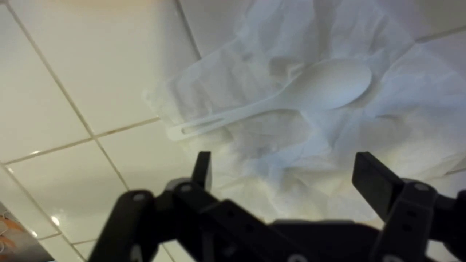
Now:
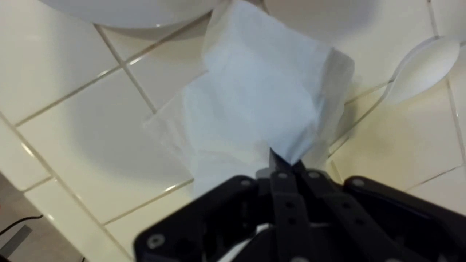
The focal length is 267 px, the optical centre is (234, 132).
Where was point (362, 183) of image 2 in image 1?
on the gripper
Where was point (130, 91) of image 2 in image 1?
[14, 31]
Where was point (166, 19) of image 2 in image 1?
out of view
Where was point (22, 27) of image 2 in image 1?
out of view
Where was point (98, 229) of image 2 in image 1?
out of view
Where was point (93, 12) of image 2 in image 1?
out of view
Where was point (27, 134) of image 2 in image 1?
out of view
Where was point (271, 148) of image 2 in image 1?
moved
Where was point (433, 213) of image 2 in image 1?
on the gripper
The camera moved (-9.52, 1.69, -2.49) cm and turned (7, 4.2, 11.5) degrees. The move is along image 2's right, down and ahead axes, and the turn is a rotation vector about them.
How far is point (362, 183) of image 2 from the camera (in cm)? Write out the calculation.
In image 1: it moves with the camera, so can't triangulate
Depth by eye ≈ 11.7 cm
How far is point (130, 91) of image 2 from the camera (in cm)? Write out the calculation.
In image 1: (14, 31)
Lens distortion: small
Corrected for the turn = (14, 31) rotated by (-7, -4.2, -11.5) degrees = (-27, 110)
Shift in x = -27 - 130 = -157 px
Pixels from centre = -27 - 234 = -261 px
Depth = (focal length × move right - pixels from centre × move ahead) / shift = (267 × (-9.52) - (-261) × (-2.49)) / (-157) = (-2541.84 - 649.89) / (-157) = -3191.73 / (-157) = 20.3 cm
